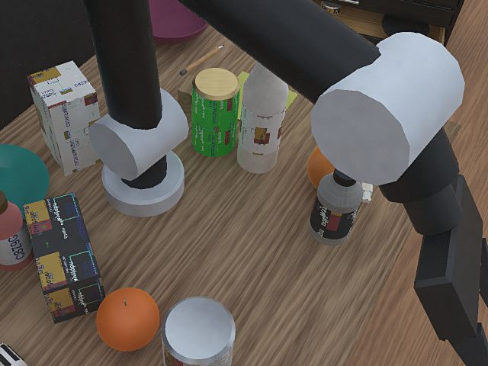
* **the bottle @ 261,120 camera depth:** 786mm
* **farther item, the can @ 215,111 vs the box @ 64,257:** the can
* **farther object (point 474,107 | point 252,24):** point 474,107
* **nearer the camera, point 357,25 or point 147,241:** point 147,241
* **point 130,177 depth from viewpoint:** 741mm
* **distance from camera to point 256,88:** 757mm
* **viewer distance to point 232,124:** 843mm
